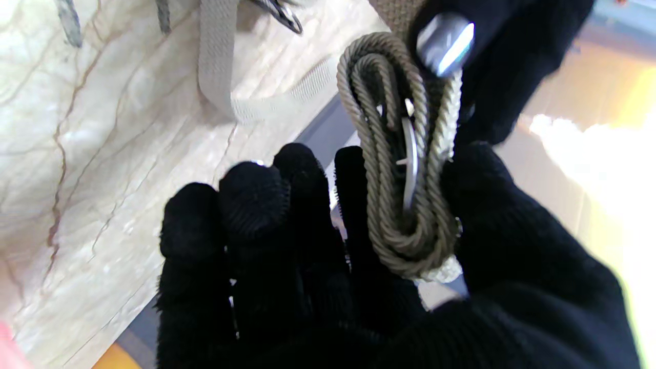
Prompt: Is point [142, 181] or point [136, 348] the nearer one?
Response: point [142, 181]

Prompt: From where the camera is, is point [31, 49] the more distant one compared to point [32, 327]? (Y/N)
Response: N.

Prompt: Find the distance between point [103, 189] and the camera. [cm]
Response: 21.8

